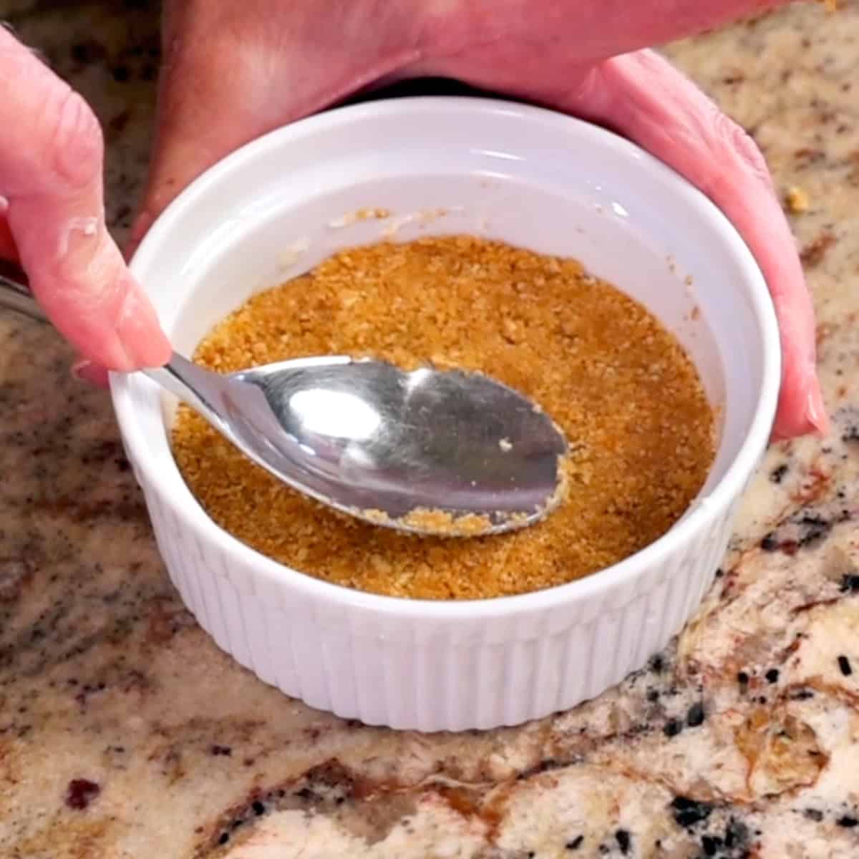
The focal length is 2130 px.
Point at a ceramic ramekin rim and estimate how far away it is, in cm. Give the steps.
Position in the image: (517, 601)
Edges: (115, 374), (774, 390)
Span in pixels = sqrt((774 - 115)**2 + (390 - 374)**2) = 659 px
Physical span ~ 9.7 cm
Distance = focal length * physical span / span in pixels = 2130 * 9.7 / 659 = 31.4 cm
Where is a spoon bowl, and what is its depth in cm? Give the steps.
Position in the image: (388, 441)
Edges: (147, 372), (560, 482)
Span in pixels = sqrt((560 - 147)**2 + (482 - 372)**2) = 427 px
Physical span ~ 6.6 cm
Distance = focal length * physical span / span in pixels = 2130 * 6.6 / 427 = 32.9 cm
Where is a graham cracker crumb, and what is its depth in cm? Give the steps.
Position in the image: (469, 331)
Edges: (181, 408), (709, 416)
Span in pixels = sqrt((709 - 181)**2 + (416 - 408)**2) = 528 px
Physical span ~ 8.6 cm
Distance = focal length * physical span / span in pixels = 2130 * 8.6 / 528 = 34.7 cm
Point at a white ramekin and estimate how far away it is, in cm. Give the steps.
Position in the image: (492, 201)
Edges: (420, 726), (482, 103)
Span in pixels = sqrt((482 - 420)**2 + (726 - 103)**2) = 626 px
Physical span ~ 9.9 cm
Distance = focal length * physical span / span in pixels = 2130 * 9.9 / 626 = 33.7 cm
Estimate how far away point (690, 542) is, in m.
0.306
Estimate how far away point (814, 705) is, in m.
0.328
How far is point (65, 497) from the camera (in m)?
0.352
